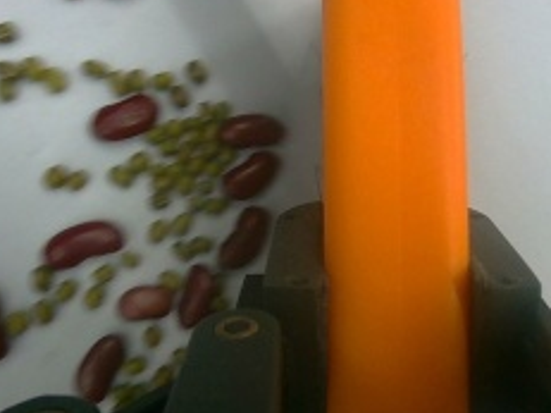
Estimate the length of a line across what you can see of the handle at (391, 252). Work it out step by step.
True span ≈ 1.9 cm
Edge pixels: (326, 254), (469, 251)
Apparent span = √((469 - 326)² + (254 - 251)²) = 143 px
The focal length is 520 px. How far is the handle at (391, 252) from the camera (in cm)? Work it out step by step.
Depth = focal length · true span / apparent span = 520 · 1.9 / 143 = 6.9 cm
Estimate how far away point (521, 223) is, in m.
0.17
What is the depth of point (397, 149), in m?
0.07
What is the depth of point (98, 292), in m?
0.12
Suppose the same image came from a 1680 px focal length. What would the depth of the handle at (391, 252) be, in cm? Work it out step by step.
Depth = focal length · true span / apparent span = 1680 · 1.9 / 143 = 22.3 cm
